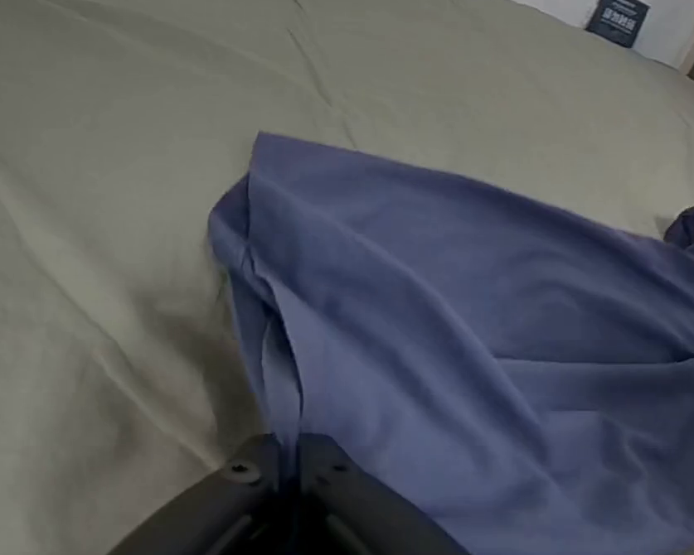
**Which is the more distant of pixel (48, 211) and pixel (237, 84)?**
pixel (237, 84)

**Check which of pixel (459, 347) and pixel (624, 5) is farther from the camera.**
pixel (624, 5)

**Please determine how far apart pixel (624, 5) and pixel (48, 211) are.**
1392 mm

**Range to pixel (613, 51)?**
914 mm

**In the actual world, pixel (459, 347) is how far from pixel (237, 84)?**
309 mm

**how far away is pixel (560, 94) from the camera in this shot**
588 mm

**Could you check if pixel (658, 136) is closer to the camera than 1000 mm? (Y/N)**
Y

